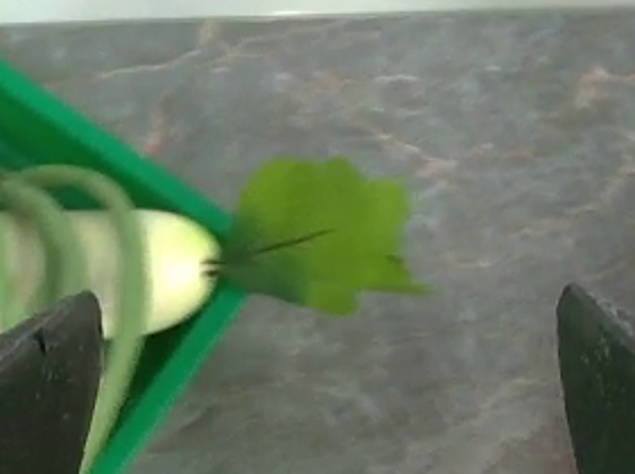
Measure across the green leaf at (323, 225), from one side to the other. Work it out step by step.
Actual span ≈ 6.2 cm
Opposite edges: (323, 163), (323, 310)
Span in the image = 310 - 163 = 147 px
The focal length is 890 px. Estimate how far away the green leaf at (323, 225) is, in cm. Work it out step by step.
Depth = focal length * actual span / span in the image = 890 * 6.2 / 147 = 37.5 cm
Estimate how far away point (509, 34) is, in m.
0.551
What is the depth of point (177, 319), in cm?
38.2
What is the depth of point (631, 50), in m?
0.570
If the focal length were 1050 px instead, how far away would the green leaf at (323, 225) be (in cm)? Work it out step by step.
Depth = focal length * actual span / span in the image = 1050 * 6.2 / 147 = 44.3 cm
